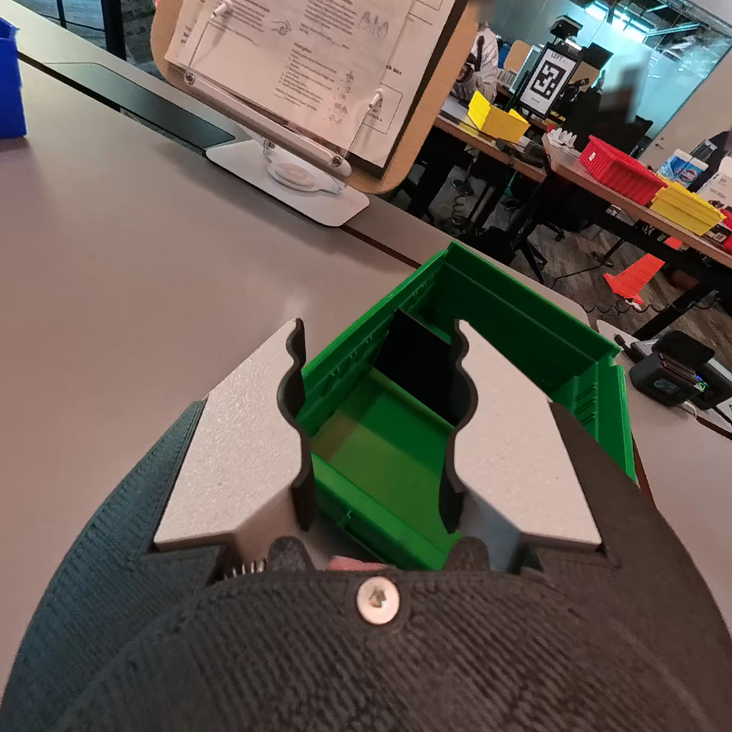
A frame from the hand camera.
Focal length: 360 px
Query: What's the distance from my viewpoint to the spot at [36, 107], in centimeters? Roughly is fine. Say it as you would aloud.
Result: forty-five centimetres
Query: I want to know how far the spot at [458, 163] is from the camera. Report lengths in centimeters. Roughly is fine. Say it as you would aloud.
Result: one hundred fifty-five centimetres
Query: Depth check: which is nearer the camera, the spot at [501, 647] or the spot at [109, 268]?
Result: the spot at [501, 647]
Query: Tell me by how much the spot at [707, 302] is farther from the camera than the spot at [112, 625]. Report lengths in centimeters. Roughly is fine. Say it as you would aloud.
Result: three hundred seventy-six centimetres
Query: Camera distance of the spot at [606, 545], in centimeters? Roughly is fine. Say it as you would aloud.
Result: six centimetres
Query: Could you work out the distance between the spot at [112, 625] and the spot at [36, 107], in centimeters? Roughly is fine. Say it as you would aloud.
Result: sixty-five centimetres
